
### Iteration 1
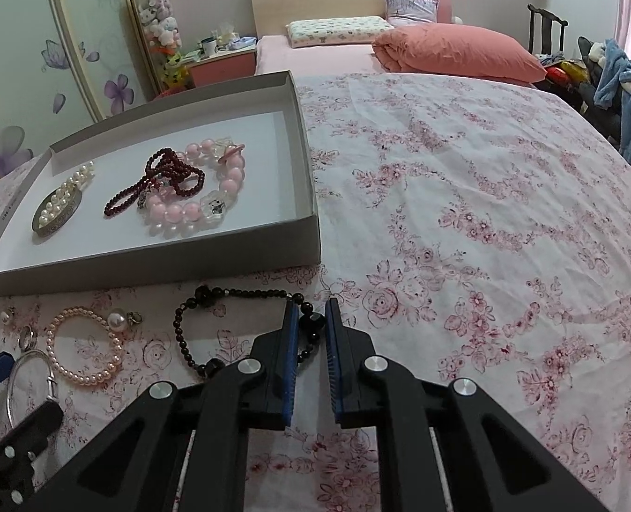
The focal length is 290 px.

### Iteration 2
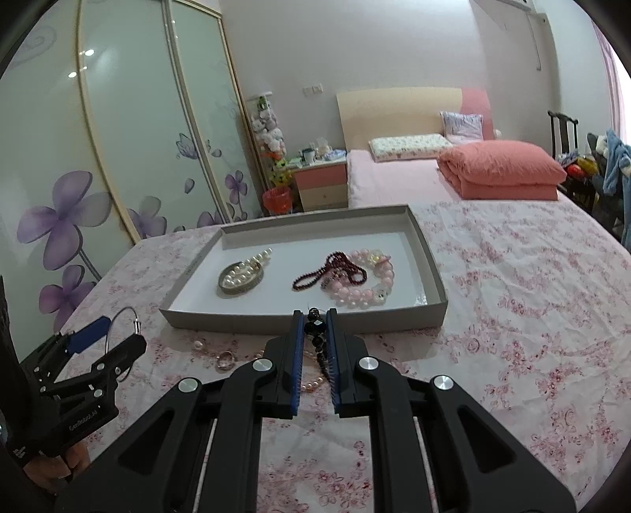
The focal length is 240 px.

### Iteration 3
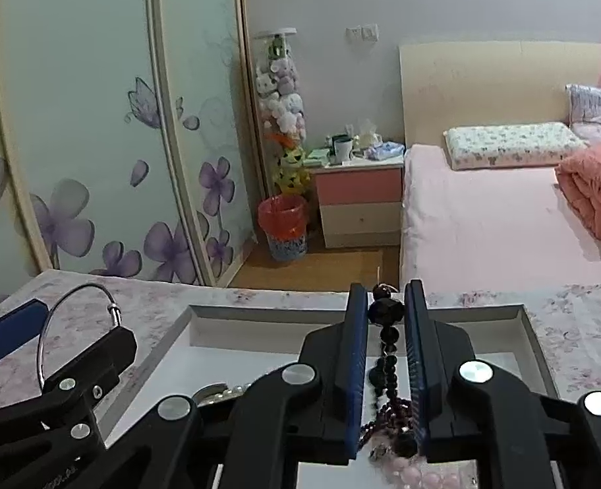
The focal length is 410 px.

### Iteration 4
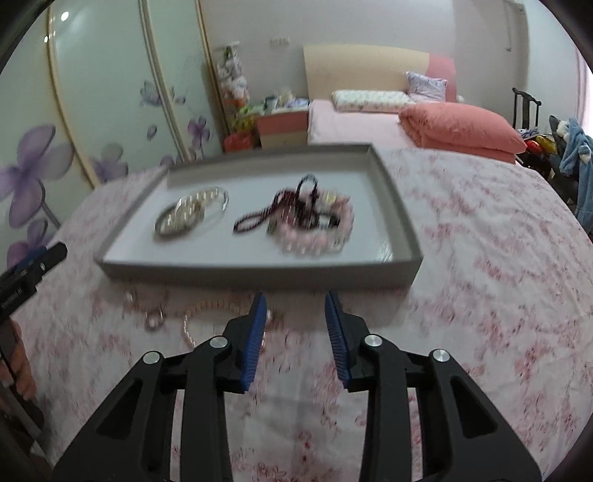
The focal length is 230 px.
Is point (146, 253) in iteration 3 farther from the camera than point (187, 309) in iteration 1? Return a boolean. True
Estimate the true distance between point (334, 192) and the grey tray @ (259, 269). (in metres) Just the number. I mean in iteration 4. 0.133
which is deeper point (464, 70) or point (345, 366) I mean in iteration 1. point (464, 70)
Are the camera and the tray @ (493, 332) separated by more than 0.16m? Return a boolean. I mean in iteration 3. True
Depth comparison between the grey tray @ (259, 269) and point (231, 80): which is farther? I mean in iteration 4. point (231, 80)
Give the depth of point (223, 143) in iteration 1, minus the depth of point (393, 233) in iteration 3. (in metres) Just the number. -1.845
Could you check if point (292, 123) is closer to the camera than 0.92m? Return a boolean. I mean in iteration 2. False
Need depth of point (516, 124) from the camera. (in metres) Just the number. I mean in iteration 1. 0.230
